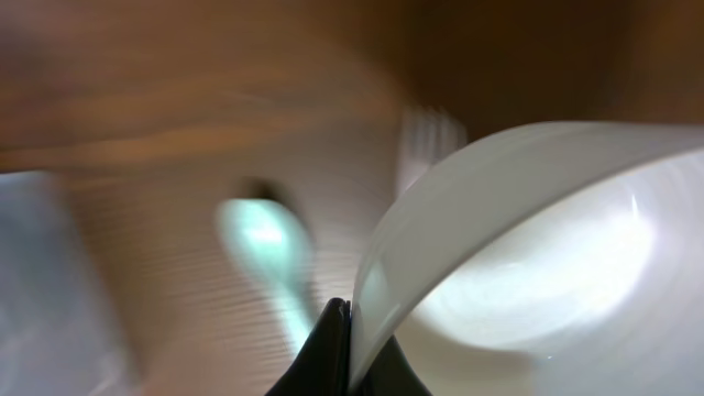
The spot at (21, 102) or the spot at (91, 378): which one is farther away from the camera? That's the spot at (91, 378).
